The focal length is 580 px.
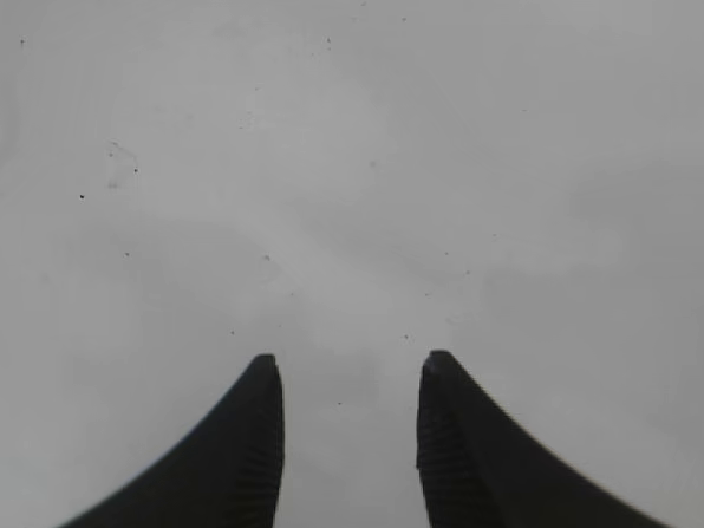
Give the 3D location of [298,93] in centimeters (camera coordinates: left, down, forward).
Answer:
(2.5, -7.9, 26.6)

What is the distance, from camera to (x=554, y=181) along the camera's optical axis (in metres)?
0.27

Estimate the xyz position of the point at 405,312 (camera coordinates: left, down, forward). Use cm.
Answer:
(-2.7, 2.4, 29.1)

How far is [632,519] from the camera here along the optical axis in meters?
0.07

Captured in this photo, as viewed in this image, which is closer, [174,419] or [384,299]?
[384,299]

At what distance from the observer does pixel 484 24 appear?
251 millimetres

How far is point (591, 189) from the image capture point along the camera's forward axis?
26.7cm

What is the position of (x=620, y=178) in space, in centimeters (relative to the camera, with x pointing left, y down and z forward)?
(-12.2, -3.9, 26.4)

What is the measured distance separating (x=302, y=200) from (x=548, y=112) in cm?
11.9

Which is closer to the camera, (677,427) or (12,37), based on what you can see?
(12,37)

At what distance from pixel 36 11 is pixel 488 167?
0.22 meters

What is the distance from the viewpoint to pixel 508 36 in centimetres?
25.2

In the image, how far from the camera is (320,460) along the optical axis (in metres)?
0.32

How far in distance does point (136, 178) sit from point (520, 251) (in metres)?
0.19

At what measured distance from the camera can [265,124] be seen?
271 millimetres

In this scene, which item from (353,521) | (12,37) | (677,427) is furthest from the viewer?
(353,521)

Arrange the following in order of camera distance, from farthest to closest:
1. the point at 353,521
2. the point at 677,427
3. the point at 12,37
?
1. the point at 353,521
2. the point at 677,427
3. the point at 12,37

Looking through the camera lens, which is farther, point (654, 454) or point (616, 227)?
point (654, 454)

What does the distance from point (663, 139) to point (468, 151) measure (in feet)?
0.28

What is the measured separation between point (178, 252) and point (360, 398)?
12.0 centimetres

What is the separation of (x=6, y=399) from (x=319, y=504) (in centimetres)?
18.3

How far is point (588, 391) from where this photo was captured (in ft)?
0.96

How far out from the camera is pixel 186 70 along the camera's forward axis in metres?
0.27
